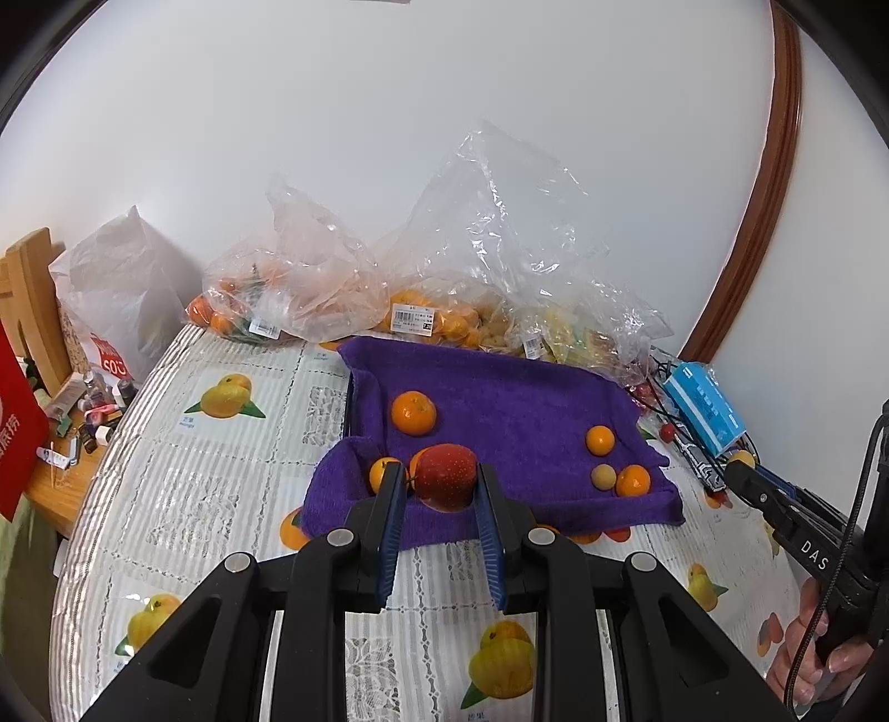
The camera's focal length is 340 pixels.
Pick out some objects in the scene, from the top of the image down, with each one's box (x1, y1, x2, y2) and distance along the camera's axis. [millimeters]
1. clear plastic bag: [382, 123, 672, 384], 245 mm
2. clear plastic bag: [189, 177, 389, 343], 323 mm
3. clear plastic bag: [376, 278, 515, 353], 436 mm
4. orange tangerine: [209, 312, 234, 337], 346 mm
5. purple towel: [301, 337, 684, 549], 374 mm
6. blue packet: [664, 363, 746, 457], 415 mm
7. orange tangerine: [391, 390, 437, 436], 306 mm
8. small red fruit: [659, 422, 677, 444], 412 mm
9. orange tangerine: [586, 425, 616, 457], 347 mm
10. small red fruit: [413, 444, 477, 513], 110 mm
11. orange tangerine: [368, 457, 399, 494], 250 mm
12. orange tangerine: [615, 464, 651, 497], 296 mm

